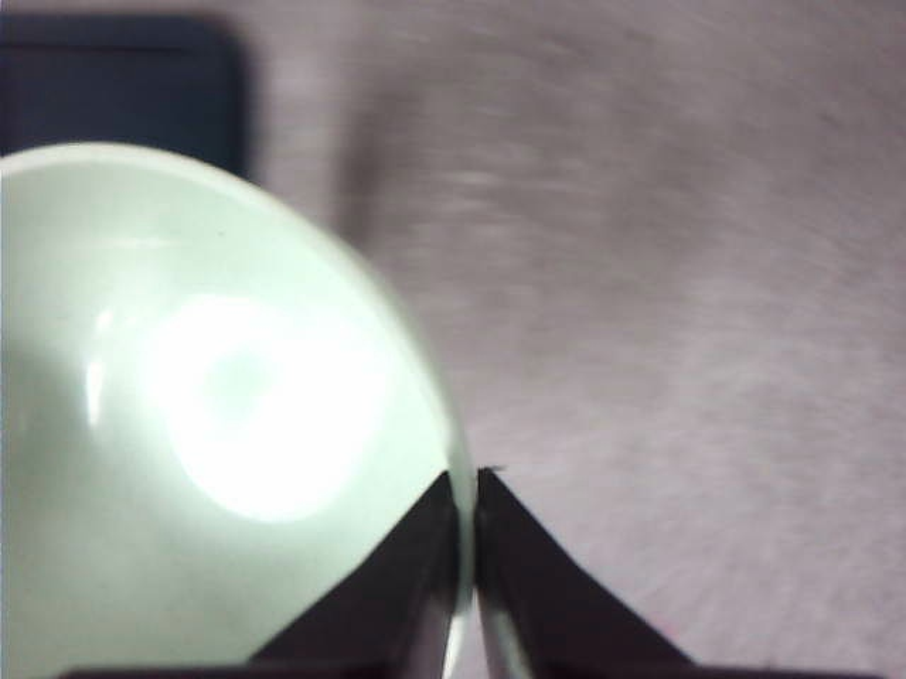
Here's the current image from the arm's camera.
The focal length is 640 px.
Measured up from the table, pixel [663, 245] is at 0.000 m.
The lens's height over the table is 0.231 m.
